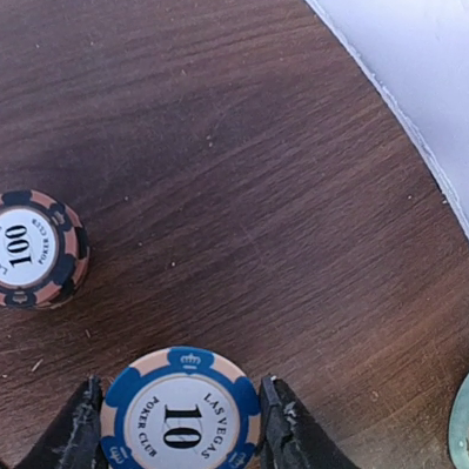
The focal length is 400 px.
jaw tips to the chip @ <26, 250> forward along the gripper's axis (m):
0.041
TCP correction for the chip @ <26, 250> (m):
0.051 left, then 0.019 up
